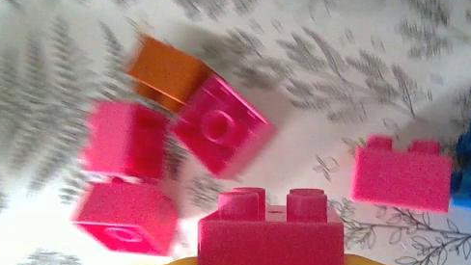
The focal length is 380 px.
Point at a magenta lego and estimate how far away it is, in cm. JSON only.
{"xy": [270, 263], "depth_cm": 8.0}
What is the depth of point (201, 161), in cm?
15.5
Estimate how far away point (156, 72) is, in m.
0.158
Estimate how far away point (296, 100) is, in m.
0.173
